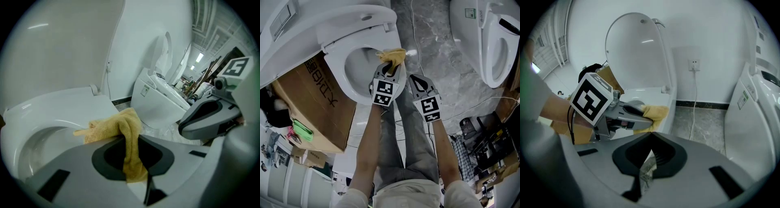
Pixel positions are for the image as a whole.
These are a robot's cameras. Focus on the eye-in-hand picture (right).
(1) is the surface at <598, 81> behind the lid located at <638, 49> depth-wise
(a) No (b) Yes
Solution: a
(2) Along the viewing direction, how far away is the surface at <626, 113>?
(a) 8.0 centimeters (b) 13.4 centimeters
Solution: b
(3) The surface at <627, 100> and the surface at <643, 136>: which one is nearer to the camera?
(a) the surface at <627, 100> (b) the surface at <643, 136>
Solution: b
